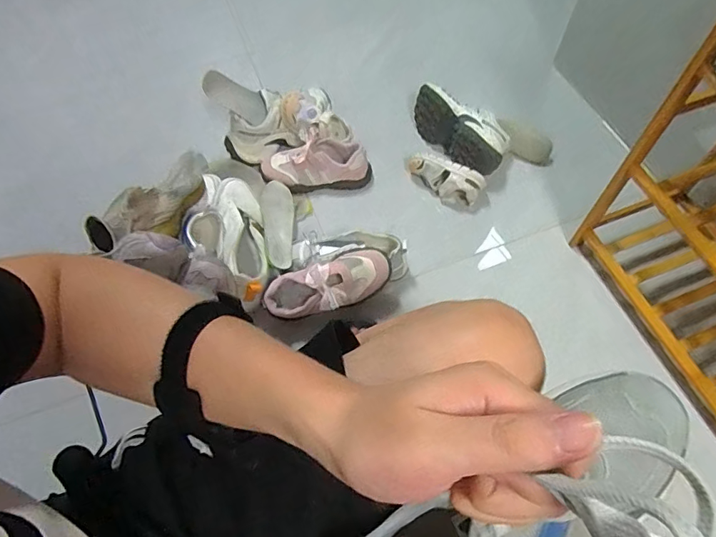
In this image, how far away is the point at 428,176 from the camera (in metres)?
1.047

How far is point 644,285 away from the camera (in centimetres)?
93.3

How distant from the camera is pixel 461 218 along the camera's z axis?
1.041m

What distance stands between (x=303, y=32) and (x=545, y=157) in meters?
0.874

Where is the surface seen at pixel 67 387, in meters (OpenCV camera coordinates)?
(-0.527, 0.215, 0.864)

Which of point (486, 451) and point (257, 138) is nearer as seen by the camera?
point (486, 451)

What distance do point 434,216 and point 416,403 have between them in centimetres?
87.5

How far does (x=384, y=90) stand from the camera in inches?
63.73

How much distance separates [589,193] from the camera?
1005 mm

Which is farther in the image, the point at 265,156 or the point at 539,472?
the point at 265,156

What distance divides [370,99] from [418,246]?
80.6 cm

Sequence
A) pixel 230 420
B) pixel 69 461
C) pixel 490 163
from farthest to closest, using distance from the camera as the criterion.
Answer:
pixel 490 163 > pixel 69 461 > pixel 230 420

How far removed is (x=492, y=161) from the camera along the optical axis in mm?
1033

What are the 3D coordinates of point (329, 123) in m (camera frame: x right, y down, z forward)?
(-0.065, -0.328, 1.078)

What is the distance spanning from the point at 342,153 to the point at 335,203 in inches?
4.41

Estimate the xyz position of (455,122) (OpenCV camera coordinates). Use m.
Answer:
(0.215, -0.324, 1.058)

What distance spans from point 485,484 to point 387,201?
2.950 feet

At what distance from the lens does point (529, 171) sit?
43.15 inches

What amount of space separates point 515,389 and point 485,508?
53 mm

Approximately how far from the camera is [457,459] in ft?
0.611

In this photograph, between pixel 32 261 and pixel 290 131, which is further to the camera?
pixel 290 131

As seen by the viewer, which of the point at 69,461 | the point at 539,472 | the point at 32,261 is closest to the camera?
the point at 539,472

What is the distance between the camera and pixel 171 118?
5.177ft
